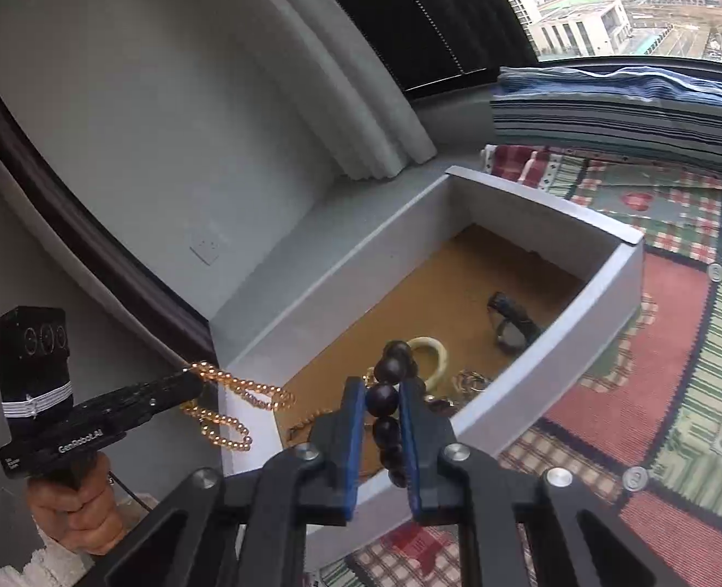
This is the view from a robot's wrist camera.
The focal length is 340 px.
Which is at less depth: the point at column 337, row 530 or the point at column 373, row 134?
Closer: the point at column 337, row 530
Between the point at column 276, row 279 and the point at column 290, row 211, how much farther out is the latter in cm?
Something like 16.9 centimetres.
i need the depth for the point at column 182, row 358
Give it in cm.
I'd estimate 81.3 centimetres.
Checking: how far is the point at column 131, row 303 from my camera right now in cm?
Looks like 74.2 centimetres.
